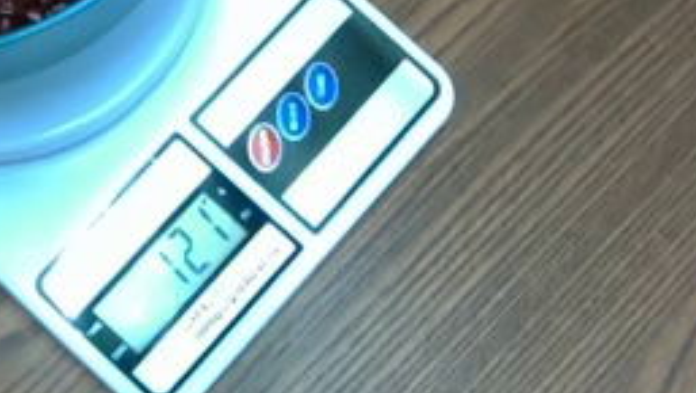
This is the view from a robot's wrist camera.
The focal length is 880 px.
Input: Depth of pixel (x=578, y=234) from the viewer? Round it.
Output: 32 cm
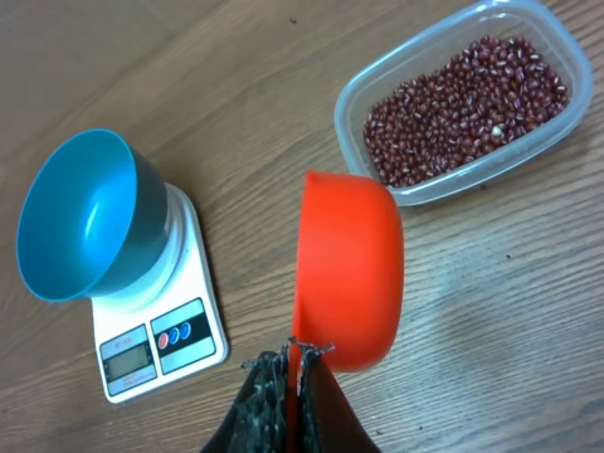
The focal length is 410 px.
Input: Depth of pixel (x=545, y=429) from the viewer? Round it.
Output: 26 cm
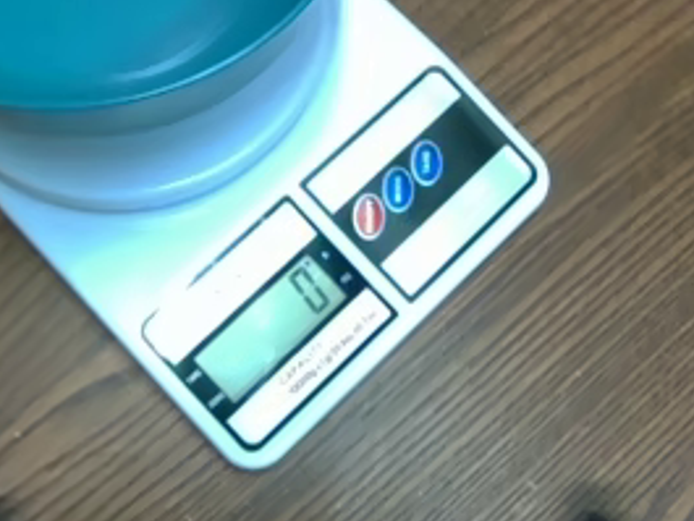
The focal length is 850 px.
Input: Depth of pixel (x=616, y=132) from the viewer? Round it.
Output: 33 cm
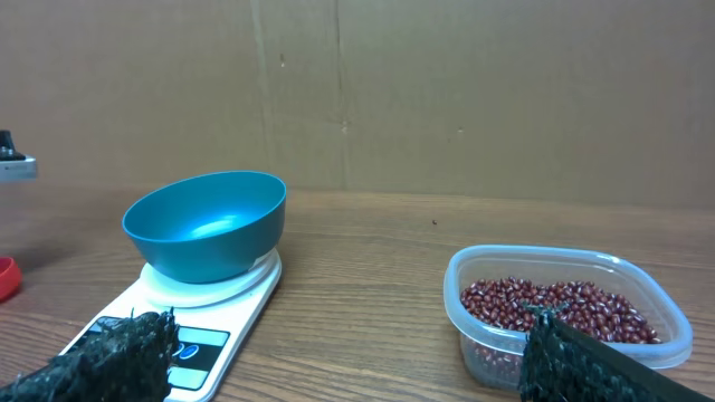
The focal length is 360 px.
Input: Depth of pixel (x=389, y=26) from the viewer? Round it.
Output: 53 cm
